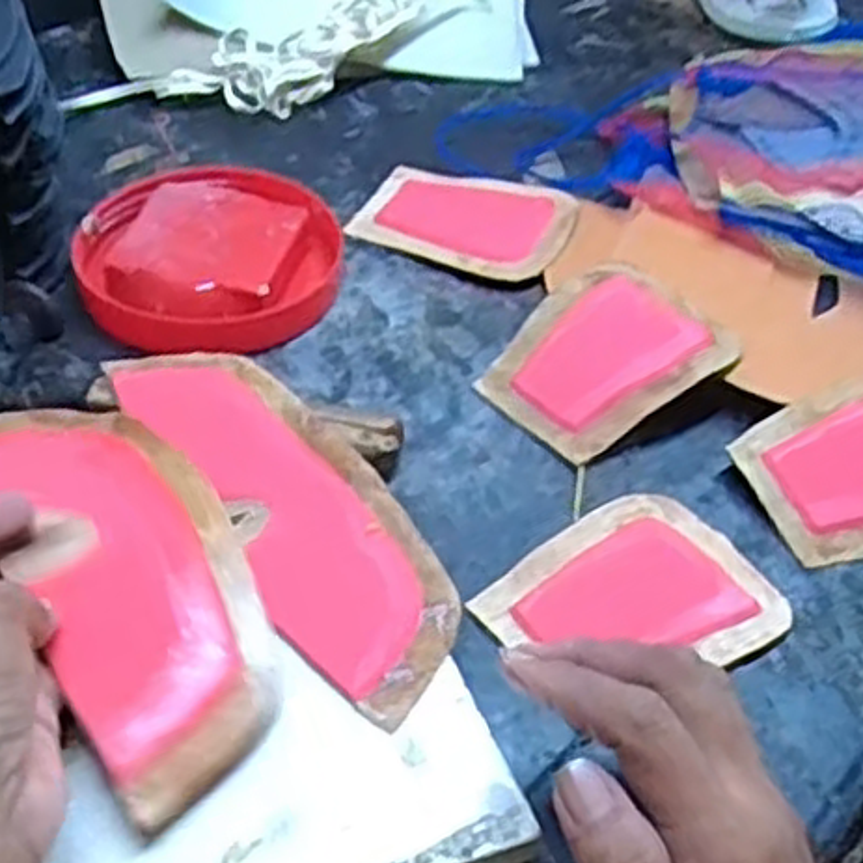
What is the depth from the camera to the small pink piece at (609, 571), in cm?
43.8
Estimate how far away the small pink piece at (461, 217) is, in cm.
59.9
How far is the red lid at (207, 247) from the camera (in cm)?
55.6
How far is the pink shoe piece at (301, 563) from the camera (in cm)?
43.3
